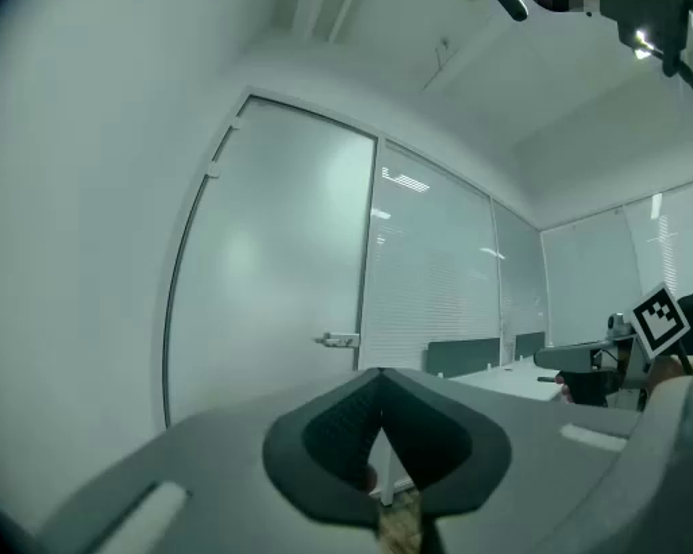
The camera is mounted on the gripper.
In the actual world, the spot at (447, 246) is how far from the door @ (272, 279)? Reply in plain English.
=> Straight-line distance, the spot at (447, 246) to the door @ (272, 279): 1138 mm.
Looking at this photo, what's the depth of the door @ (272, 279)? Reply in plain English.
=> The distance between the lens and the door @ (272, 279) is 926 mm.
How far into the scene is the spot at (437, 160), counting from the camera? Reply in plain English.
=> The distance between the camera and the spot at (437, 160) comes out to 1363 mm.
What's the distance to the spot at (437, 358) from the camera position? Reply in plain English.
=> Along the camera's viewing axis, the spot at (437, 358) is 1083 mm out.
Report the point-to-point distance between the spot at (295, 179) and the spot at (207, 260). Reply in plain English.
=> The spot at (295, 179) and the spot at (207, 260) sit about 590 mm from each other.
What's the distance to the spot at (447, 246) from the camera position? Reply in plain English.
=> By my estimate, the spot at (447, 246) is 1295 mm from the camera.
